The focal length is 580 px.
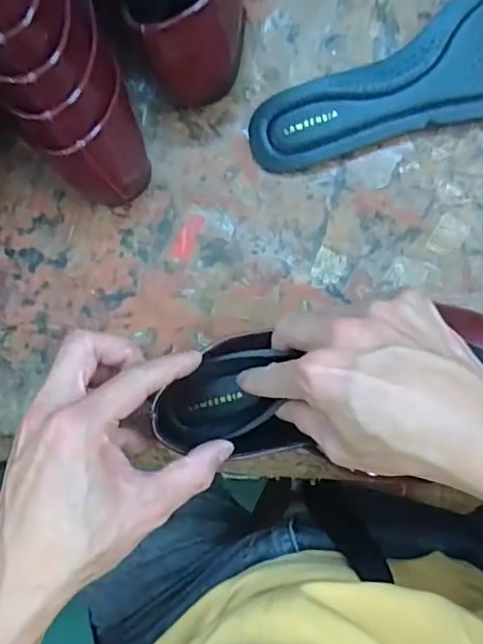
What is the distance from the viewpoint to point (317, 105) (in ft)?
1.348

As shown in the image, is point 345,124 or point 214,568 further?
point 214,568

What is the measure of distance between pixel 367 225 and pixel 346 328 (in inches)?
5.54

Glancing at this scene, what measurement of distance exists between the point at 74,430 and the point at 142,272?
0.169m

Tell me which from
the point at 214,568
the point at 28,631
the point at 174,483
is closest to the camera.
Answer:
the point at 28,631

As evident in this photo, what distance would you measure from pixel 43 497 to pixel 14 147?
0.278 meters

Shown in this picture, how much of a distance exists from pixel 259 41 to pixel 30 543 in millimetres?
359

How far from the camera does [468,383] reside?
10.73 inches

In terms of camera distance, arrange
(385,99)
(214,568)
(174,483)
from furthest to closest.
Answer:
(214,568)
(385,99)
(174,483)

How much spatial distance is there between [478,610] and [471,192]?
0.304 m

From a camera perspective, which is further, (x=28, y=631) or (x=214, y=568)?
(x=214, y=568)

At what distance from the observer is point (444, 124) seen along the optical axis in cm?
40.3

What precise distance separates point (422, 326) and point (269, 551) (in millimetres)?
268

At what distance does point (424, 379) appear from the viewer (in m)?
0.273

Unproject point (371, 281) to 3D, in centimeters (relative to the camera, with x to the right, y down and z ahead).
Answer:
(9.1, -2.8, 40.3)

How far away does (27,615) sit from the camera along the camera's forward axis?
270mm

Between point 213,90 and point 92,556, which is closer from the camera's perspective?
point 92,556

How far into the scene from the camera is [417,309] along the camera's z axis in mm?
299

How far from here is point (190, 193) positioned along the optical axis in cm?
43.0

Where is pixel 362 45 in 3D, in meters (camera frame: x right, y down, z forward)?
(0.086, -0.192, 0.421)

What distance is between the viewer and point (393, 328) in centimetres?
28.9

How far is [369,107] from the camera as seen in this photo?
15.93 inches

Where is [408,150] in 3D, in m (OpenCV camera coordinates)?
(0.116, -0.119, 0.408)
